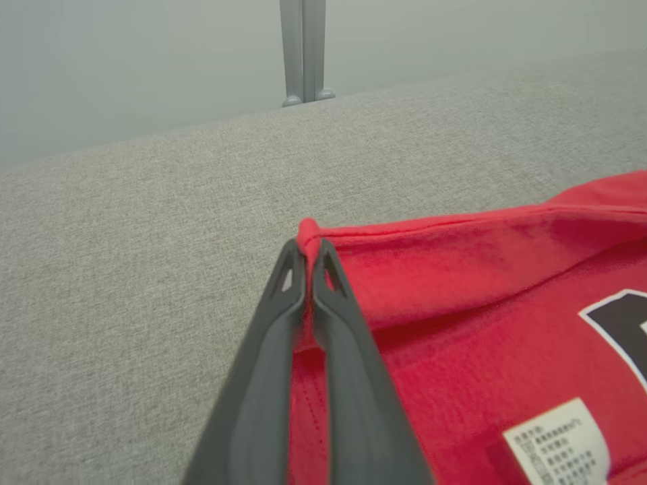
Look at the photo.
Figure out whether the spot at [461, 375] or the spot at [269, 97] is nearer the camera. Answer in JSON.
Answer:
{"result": "spot at [461, 375]"}
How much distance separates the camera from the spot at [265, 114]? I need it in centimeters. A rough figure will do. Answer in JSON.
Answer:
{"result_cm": 31}
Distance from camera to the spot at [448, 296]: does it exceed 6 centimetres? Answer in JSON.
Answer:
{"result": true}
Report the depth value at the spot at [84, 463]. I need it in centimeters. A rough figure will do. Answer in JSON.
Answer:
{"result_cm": 11}
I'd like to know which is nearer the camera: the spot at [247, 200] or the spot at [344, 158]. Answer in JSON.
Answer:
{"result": "spot at [247, 200]"}
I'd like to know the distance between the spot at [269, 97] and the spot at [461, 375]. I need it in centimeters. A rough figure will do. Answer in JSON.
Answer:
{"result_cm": 57}
